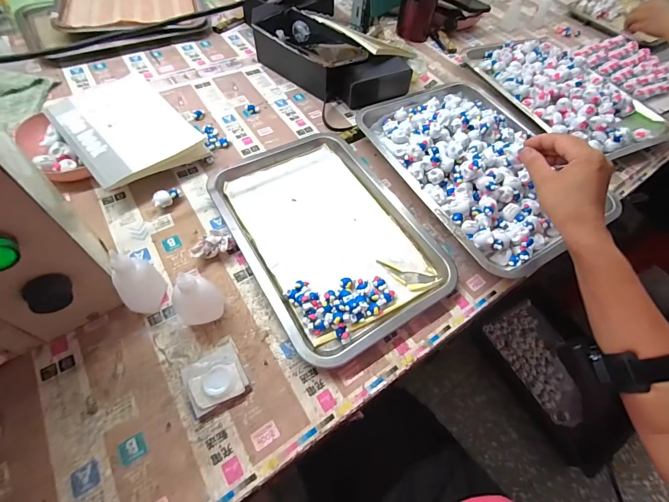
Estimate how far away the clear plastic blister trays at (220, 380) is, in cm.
33.3
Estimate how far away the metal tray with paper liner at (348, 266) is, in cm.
43.3
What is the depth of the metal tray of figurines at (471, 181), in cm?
50.6
